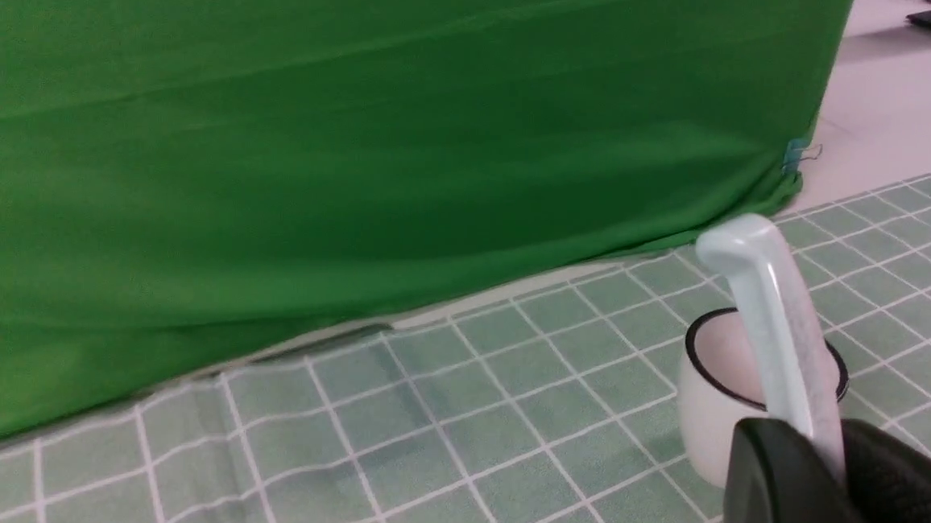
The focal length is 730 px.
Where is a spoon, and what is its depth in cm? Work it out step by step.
Pixel: (773, 315)
Edges: (729, 221), (844, 474)
Apparent size = sqrt((844 - 729)**2 + (474 - 221)**2) = 278 px
Real size ~ 3.9 cm
Distance from the camera = focal length * real size / apparent size = 730 * 3.9 / 278 = 10.2 cm
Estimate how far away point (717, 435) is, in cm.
35.2
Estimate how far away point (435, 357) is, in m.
0.45
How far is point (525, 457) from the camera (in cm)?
39.4
